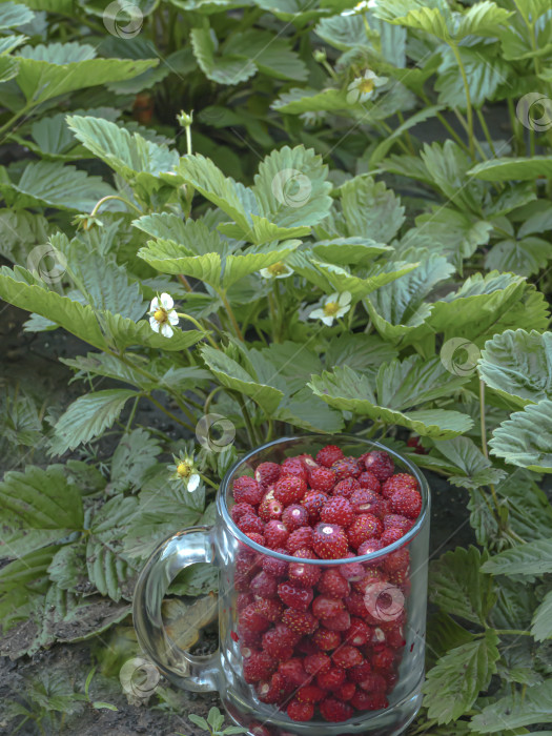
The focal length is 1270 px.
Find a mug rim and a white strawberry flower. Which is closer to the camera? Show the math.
Mug rim: at (341, 560), depth ≈ 43.8 cm
White strawberry flower: at (163, 314), depth ≈ 49.4 cm
Compare the depths: 43.8 < 49.4
Closer to the camera: mug rim
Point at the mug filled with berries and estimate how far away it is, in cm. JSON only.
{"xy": [306, 590], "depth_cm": 44.2}
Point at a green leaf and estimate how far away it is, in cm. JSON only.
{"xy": [69, 69], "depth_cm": 64.5}
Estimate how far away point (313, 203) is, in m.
0.540
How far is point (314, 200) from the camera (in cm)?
54.1
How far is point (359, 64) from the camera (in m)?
0.676
